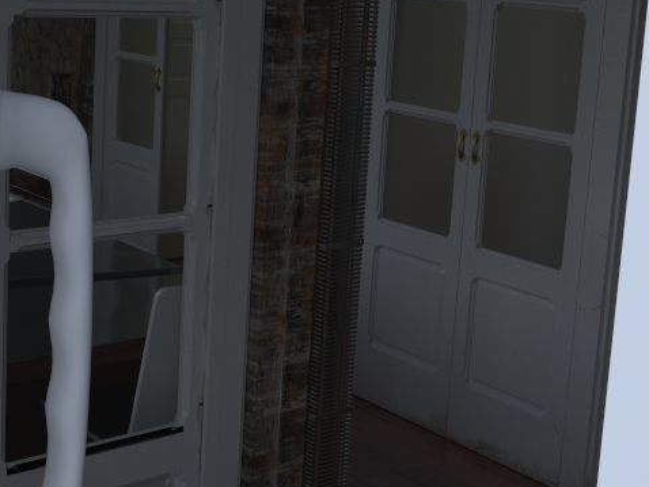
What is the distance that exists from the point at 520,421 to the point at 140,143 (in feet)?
7.41

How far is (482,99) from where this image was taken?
413cm

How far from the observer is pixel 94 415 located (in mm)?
2397

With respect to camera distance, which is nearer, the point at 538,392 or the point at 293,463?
the point at 293,463

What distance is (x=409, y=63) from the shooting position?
4396 millimetres

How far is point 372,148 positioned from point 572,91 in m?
0.95

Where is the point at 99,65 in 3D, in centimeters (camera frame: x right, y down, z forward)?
(-42, -33, 223)

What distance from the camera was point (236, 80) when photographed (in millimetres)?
2409

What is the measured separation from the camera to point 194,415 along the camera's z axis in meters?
2.55

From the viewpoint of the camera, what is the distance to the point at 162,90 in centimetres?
233

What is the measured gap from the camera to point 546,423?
4.09 meters

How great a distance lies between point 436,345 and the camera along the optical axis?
4454 millimetres

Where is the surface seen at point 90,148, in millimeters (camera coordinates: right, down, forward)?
(-442, -180, 2253)

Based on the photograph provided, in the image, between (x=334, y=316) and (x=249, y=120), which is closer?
(x=249, y=120)

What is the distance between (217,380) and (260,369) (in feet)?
0.34

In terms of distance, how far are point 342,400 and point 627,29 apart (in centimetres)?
160

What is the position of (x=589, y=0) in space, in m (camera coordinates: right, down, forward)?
(0.83, -0.76, 3.75)

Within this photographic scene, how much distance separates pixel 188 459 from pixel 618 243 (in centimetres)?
179

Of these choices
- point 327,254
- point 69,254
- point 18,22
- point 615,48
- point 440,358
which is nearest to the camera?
point 69,254

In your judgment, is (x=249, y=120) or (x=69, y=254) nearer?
(x=69, y=254)

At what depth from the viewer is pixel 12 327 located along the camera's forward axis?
223cm

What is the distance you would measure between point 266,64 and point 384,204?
7.10ft

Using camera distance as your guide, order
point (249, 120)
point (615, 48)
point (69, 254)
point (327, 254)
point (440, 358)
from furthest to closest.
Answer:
point (440, 358) > point (615, 48) > point (327, 254) > point (249, 120) > point (69, 254)
